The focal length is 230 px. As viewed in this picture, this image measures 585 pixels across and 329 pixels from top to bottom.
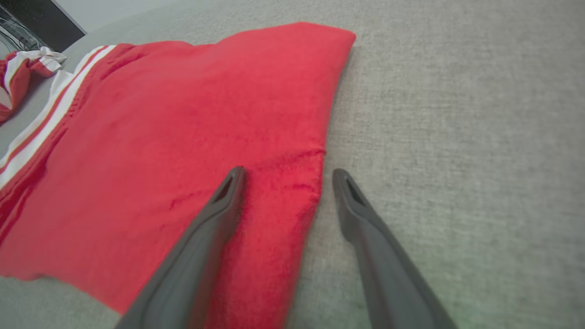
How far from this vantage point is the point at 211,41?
184 millimetres

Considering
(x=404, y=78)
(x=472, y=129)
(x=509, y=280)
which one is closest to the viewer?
(x=509, y=280)

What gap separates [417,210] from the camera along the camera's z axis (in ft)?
0.269

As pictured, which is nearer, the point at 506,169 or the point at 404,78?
the point at 506,169

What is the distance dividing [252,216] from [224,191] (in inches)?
0.60

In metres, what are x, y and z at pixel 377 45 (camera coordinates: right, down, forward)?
(0.050, -0.068, 0.129)

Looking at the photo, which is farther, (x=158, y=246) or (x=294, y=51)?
(x=294, y=51)

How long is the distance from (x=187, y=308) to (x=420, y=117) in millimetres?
110

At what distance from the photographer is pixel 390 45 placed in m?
0.126

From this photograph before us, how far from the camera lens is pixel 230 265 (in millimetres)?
85

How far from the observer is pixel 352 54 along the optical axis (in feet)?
0.427

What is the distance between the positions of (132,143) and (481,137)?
166 mm

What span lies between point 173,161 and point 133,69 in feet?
0.308

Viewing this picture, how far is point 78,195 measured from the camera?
12.1 cm

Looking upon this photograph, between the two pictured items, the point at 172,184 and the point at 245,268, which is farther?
the point at 172,184

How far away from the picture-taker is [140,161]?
113mm

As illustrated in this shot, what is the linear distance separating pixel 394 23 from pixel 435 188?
11.1 centimetres

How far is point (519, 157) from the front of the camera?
81 mm

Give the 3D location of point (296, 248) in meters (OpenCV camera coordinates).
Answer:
(0.002, 0.033, 0.085)

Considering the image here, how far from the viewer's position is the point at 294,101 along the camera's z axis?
105mm

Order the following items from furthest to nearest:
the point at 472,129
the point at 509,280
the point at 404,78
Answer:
1. the point at 404,78
2. the point at 472,129
3. the point at 509,280

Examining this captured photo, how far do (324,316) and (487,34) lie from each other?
159mm

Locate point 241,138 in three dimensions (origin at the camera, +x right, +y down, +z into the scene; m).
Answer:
(-0.024, -0.011, 0.108)
